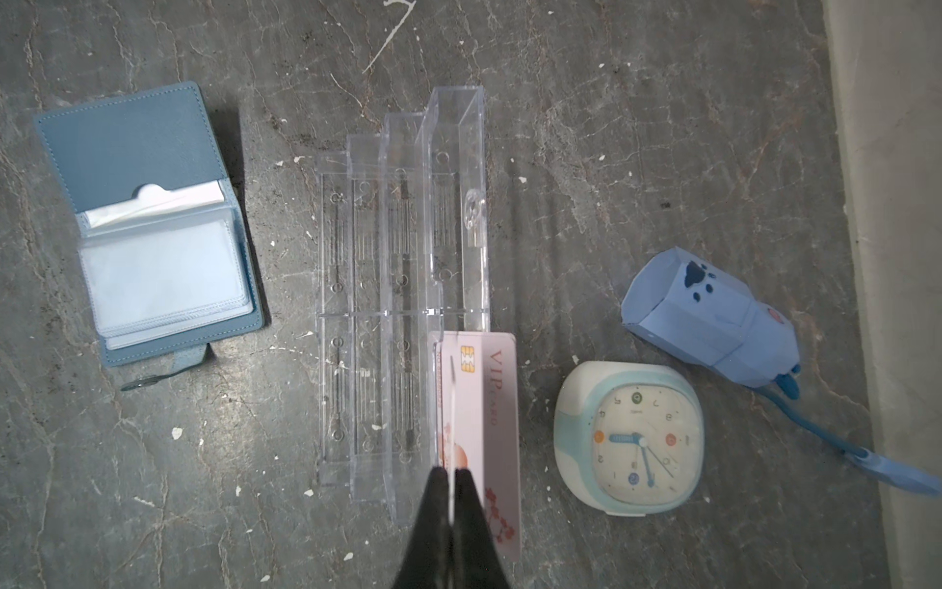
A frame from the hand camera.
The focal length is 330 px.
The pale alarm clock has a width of 10.0 cm.
